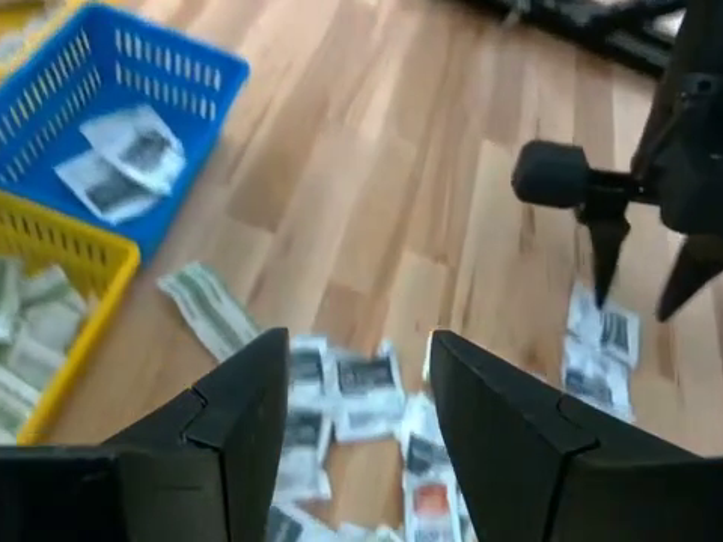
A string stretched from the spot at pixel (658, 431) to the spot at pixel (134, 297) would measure 14.0 inches.
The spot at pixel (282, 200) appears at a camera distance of 13.4 inches.
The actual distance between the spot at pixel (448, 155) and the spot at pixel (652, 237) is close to 7.6 inches.
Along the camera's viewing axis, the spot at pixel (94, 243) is 9.1 inches out.
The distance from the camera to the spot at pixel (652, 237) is 17.4 inches.
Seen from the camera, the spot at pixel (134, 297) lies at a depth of 10.9 inches.
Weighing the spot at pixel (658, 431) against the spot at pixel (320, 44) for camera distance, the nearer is the spot at pixel (658, 431).
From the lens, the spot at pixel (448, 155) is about 16.2 inches away.
